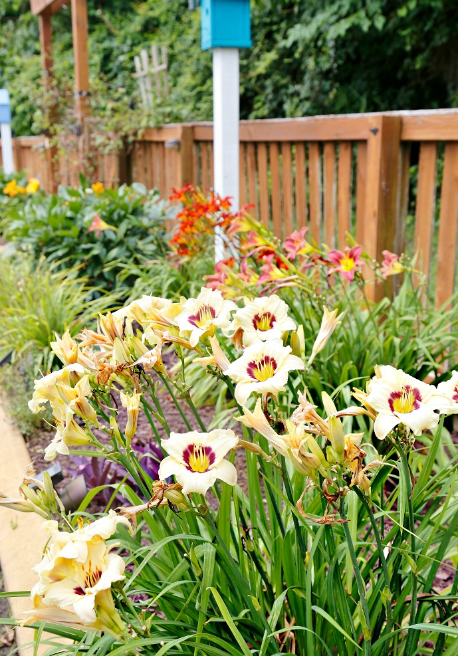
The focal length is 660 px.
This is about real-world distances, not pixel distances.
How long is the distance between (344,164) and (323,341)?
271 centimetres

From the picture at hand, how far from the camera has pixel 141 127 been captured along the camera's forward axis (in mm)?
6356

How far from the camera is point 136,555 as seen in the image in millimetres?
1185

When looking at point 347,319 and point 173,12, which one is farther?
point 173,12

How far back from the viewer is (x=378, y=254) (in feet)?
11.7

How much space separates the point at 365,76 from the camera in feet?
27.7

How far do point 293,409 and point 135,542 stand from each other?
36.0 inches

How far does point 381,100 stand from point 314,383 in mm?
7295

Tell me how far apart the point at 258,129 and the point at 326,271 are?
4.60ft

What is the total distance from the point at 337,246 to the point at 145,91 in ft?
15.3

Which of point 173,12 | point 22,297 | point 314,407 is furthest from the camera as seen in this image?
point 173,12

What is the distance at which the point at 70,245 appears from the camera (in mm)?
4597

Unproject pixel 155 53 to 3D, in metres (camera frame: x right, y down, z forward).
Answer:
(-0.92, -3.44, 8.32)

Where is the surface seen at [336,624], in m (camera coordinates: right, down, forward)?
(0.17, 0.46, 1.02)

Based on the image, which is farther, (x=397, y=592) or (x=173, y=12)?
(x=173, y=12)

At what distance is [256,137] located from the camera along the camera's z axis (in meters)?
4.44

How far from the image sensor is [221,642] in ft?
3.63

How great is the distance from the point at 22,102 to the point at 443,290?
13709 mm

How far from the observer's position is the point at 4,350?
3745 mm

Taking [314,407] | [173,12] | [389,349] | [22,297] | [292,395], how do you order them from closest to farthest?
[314,407], [292,395], [389,349], [22,297], [173,12]

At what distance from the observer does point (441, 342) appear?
263 cm

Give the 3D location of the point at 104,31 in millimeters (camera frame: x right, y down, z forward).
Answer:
(-2381, -5680, 12738)

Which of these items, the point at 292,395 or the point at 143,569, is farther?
the point at 292,395
